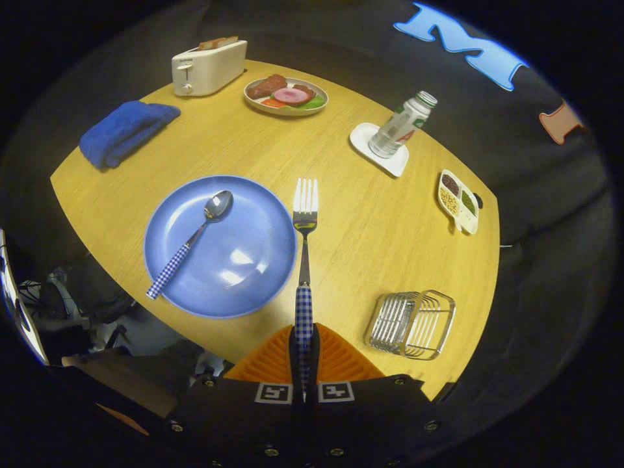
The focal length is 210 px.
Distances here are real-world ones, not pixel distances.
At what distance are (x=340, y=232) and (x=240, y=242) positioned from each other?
15.5cm

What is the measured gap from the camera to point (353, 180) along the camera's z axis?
0.385 metres

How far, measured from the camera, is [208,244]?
27.0cm

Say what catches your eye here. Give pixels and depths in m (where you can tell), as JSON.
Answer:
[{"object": "wire holder", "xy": [411, 324]}, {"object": "fork", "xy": [305, 227], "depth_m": 0.192}]

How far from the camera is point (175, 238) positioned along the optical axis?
0.254 metres

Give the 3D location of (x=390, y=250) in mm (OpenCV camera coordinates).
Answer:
(137, 32, 351)

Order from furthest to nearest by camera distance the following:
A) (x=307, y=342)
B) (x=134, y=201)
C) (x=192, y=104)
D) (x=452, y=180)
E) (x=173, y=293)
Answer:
(x=452, y=180) > (x=192, y=104) > (x=134, y=201) > (x=173, y=293) > (x=307, y=342)

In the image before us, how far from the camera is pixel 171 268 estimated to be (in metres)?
0.224

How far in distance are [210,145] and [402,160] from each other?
1.336ft

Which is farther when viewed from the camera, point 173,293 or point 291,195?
point 291,195

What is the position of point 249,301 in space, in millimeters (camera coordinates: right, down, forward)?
(-77, 96, 244)

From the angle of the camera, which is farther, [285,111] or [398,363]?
[285,111]

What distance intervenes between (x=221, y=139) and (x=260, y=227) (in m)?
0.226

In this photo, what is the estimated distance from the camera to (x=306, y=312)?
133 millimetres

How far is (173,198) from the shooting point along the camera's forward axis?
0.252 metres

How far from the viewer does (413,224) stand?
0.388m

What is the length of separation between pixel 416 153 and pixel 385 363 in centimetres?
55.5

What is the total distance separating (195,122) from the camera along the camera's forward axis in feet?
1.120
